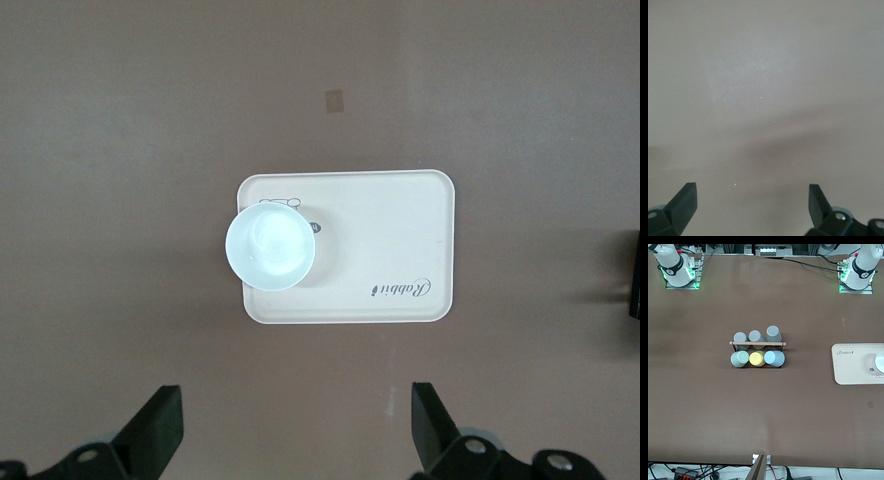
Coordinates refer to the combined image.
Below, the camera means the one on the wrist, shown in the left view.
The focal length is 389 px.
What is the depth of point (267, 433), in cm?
61.4
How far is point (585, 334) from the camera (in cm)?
56.8
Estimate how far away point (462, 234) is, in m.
0.55
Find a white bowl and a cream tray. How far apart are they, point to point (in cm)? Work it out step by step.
White bowl: pixel (271, 247), depth ≈ 55.1 cm
Cream tray: pixel (400, 241), depth ≈ 55.6 cm
Difference in the image plane ≈ 18.4 cm
Depth difference = 55.6 - 55.1 = 0.5 cm
Distance = sqrt(difference in the image plane^2 + depth difference^2) = sqrt(18.4^2 + 0.5^2) = 18.4 cm
